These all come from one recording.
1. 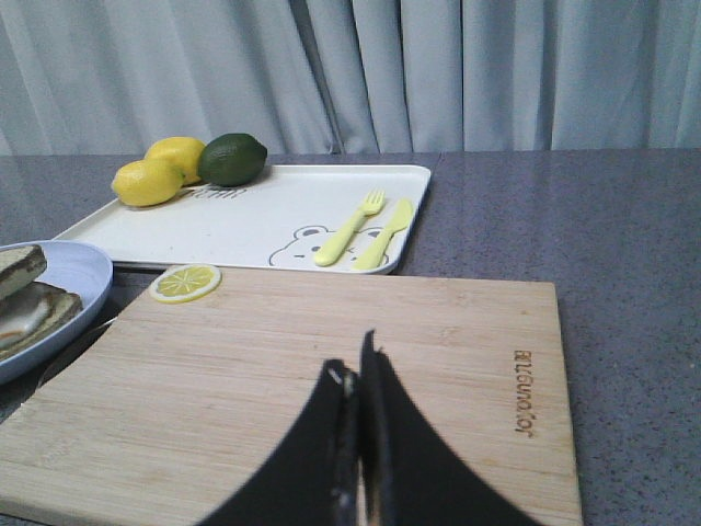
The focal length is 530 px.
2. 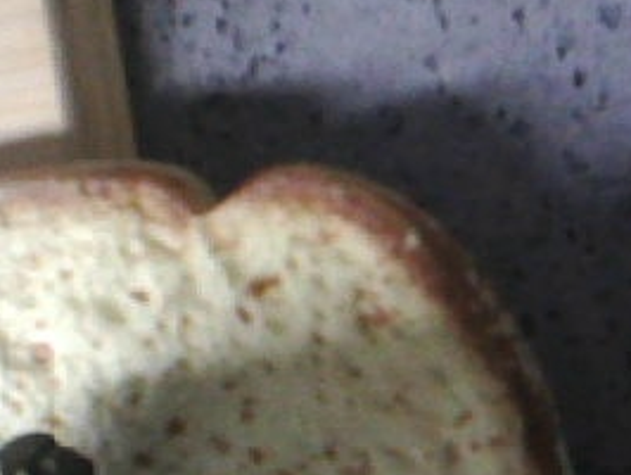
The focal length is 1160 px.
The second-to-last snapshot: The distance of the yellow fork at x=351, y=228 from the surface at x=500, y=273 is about 154 millimetres.
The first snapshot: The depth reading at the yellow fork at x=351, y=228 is 525 millimetres.
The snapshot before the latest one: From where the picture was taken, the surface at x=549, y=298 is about 375 millimetres away.
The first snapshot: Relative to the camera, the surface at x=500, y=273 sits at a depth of 445 millimetres.
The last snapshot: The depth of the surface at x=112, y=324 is 125 millimetres.
